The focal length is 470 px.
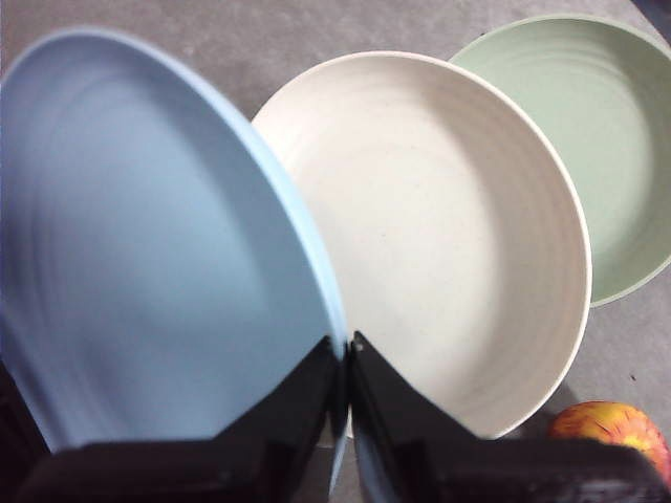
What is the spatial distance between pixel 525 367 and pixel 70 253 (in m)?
0.195

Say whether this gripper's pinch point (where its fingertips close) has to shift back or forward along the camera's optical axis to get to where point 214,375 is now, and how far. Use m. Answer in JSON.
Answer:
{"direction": "forward", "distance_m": 0.034}

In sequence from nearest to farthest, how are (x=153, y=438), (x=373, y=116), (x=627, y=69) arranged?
(x=153, y=438)
(x=373, y=116)
(x=627, y=69)

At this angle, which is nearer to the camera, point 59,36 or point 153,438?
point 59,36

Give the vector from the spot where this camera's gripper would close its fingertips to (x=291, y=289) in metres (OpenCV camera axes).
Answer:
(-0.016, -0.015, 0.012)

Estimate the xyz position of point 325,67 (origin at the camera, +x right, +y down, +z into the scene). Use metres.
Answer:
(-0.009, -0.088, 0.228)

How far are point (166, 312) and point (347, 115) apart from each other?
137mm

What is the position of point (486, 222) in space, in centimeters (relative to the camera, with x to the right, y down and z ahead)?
(6.7, -1.4, 22.2)

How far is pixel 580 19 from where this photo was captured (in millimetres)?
302

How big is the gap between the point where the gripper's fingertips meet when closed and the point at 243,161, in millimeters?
61

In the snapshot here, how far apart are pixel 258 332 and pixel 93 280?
0.245 feet

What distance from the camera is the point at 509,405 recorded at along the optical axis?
0.709 feet

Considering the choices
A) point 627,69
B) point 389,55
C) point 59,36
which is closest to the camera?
point 59,36

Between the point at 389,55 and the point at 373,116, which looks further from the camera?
the point at 373,116

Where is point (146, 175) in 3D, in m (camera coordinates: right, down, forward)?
(-0.065, -0.025, 0.157)

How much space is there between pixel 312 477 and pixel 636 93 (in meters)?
0.325

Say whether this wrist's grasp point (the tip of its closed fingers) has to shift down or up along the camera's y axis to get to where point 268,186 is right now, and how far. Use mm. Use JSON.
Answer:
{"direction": "up", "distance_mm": 46}

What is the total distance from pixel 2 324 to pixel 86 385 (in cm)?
5.1

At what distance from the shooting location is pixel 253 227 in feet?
0.479

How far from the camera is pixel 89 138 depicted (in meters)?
0.161

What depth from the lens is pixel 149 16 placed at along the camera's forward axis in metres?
0.389

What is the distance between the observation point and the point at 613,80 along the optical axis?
312 millimetres

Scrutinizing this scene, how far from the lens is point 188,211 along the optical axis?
15.4cm

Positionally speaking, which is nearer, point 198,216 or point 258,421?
point 258,421

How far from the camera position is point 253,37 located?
41.9 centimetres

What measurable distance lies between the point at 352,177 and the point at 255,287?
0.409ft

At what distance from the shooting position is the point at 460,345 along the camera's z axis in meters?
0.235
